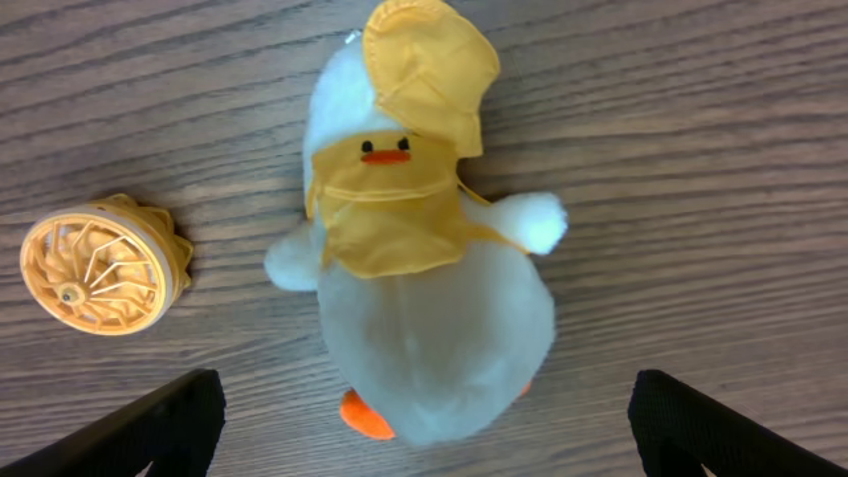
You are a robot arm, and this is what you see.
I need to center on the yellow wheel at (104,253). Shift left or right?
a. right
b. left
b. left
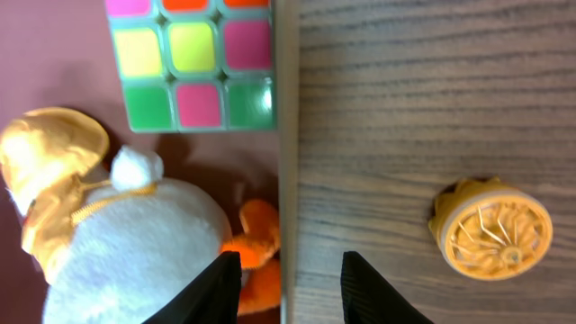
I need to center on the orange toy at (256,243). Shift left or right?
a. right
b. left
b. left
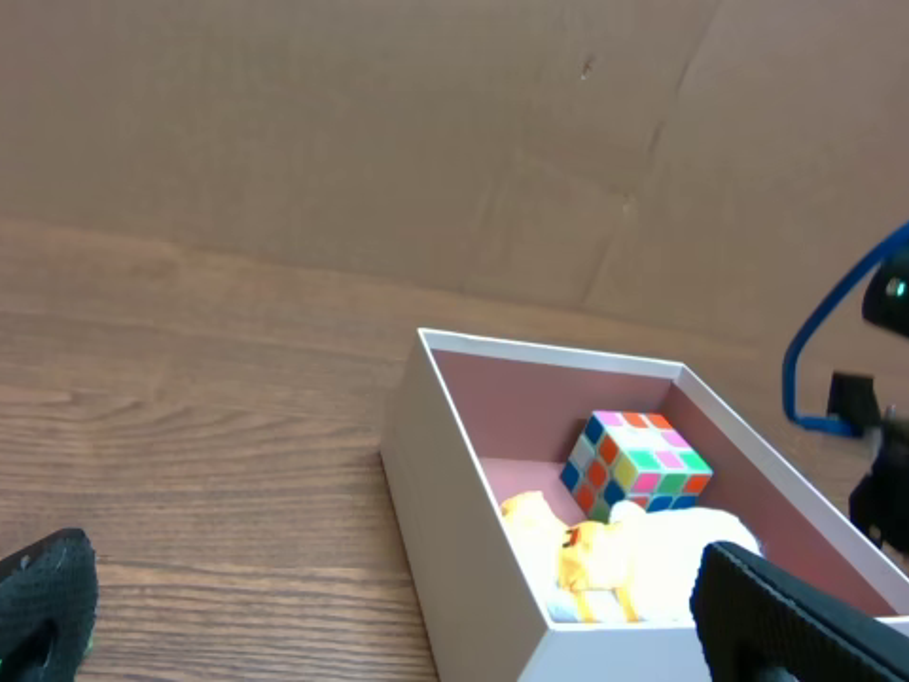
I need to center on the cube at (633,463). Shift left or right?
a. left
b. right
b. right
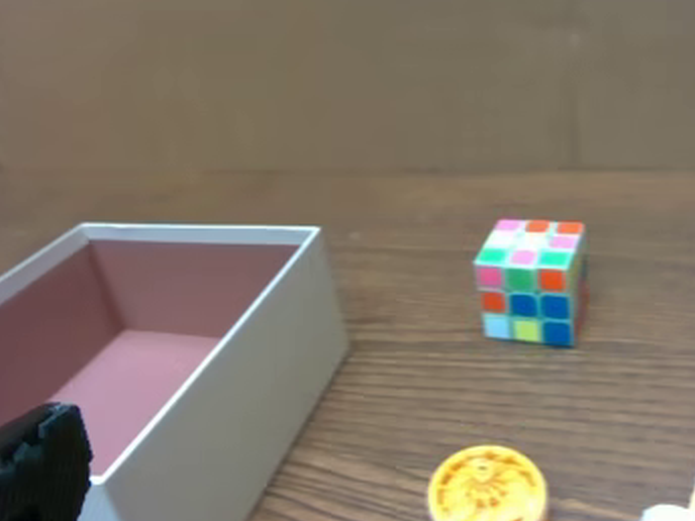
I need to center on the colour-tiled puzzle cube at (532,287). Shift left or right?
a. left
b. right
b. right
